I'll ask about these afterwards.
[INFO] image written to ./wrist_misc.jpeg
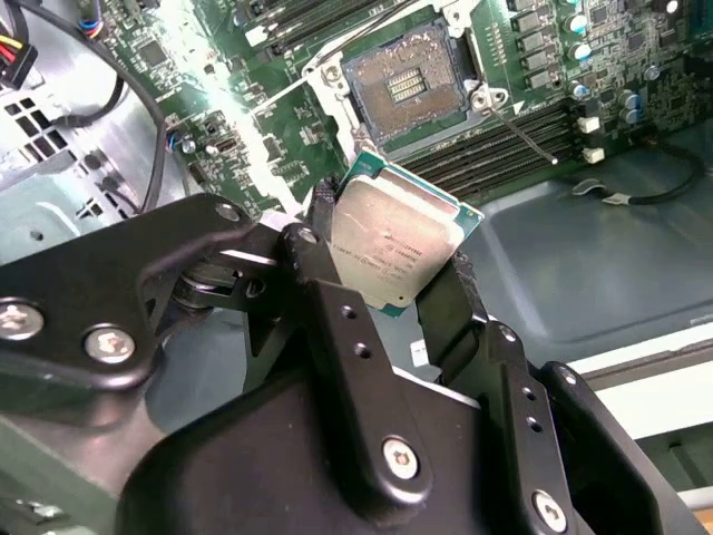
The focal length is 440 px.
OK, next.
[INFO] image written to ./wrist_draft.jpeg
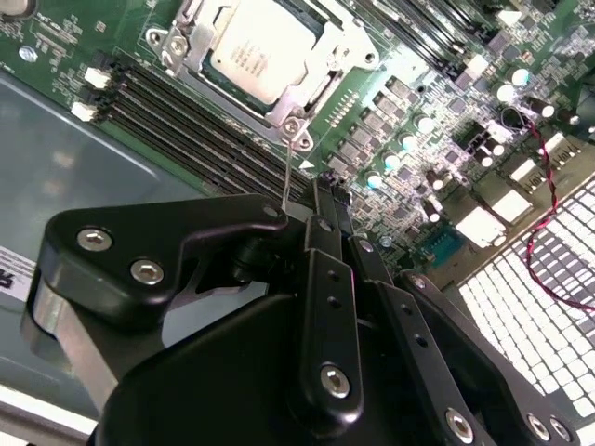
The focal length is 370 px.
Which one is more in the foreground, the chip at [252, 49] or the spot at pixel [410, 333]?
spot at pixel [410, 333]
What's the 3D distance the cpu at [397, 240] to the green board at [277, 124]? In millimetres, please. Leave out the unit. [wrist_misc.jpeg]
150
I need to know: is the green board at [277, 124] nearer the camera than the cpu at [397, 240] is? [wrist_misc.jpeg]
No.
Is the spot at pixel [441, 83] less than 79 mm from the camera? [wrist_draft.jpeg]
No.
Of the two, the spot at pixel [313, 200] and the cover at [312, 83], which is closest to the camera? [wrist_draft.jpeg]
spot at pixel [313, 200]
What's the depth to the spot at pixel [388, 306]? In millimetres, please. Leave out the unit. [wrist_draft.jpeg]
94
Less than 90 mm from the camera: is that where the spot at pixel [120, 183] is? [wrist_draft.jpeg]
No.
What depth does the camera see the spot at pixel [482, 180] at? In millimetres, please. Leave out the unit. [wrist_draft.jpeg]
214
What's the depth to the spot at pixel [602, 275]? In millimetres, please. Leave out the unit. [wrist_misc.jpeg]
210
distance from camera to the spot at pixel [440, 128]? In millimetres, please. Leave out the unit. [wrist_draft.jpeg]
203
